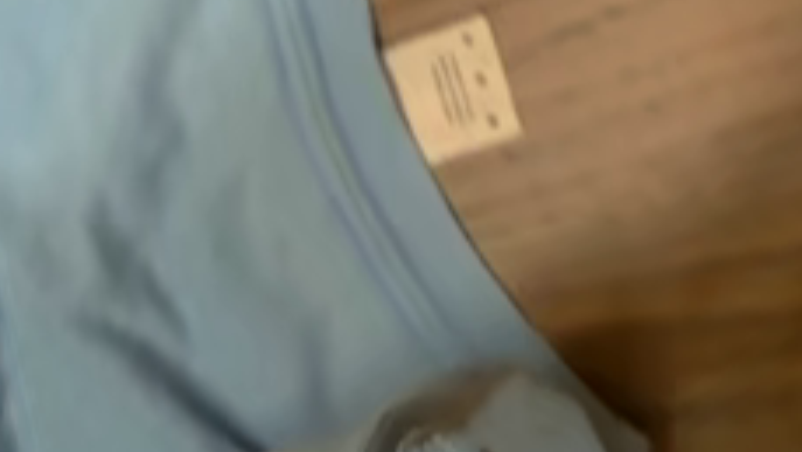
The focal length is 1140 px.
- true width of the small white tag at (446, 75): 2.2 centimetres
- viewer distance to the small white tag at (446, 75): 23.9 centimetres
